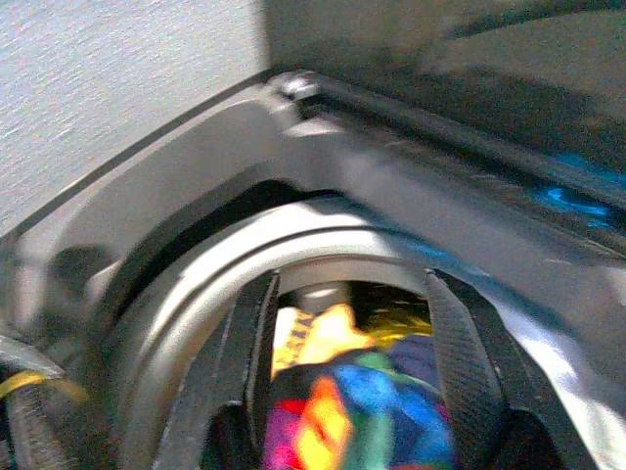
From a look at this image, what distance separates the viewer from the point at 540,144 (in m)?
0.265

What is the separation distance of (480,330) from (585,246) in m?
0.216

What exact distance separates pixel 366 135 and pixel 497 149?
12.0cm

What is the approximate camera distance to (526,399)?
0.218 feet

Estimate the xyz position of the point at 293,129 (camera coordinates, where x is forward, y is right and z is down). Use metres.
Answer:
(0.402, -0.020, -0.102)

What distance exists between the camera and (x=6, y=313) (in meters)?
0.271

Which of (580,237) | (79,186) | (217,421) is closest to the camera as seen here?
(217,421)

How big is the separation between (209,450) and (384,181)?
312 mm

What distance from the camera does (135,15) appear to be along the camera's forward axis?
379 mm

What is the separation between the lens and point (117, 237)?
1.127 feet

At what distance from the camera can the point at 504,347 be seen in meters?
0.075

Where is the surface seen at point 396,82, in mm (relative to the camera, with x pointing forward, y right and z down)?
(324, 68, -121)

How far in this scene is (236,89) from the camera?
0.399 m

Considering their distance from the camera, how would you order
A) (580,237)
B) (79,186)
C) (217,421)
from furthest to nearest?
1. (79,186)
2. (580,237)
3. (217,421)

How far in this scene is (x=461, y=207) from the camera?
0.293m

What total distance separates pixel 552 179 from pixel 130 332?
36.6cm

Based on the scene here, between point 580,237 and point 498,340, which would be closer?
point 498,340

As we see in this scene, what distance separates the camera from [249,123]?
15.45 inches

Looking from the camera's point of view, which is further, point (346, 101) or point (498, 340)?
point (346, 101)

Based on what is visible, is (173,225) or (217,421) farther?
(173,225)

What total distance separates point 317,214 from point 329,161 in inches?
2.27

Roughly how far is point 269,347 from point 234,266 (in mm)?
330

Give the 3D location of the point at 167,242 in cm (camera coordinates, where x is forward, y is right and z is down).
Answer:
(39.9, -14.7, 1.2)
